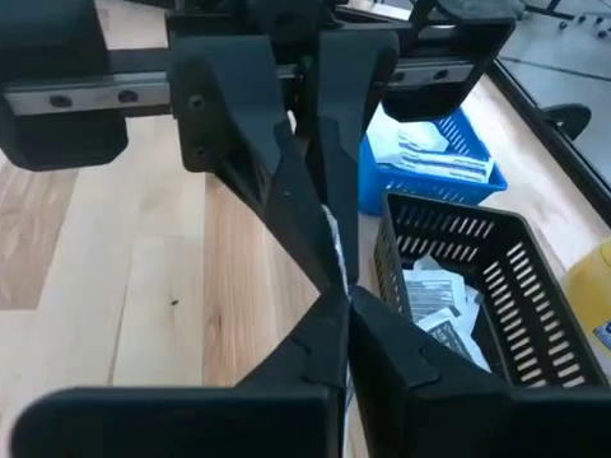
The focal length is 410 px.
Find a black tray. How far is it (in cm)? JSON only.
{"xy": [477, 239], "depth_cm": 30.2}
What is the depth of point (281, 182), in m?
0.110
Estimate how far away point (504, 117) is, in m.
0.523
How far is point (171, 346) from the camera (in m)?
0.223
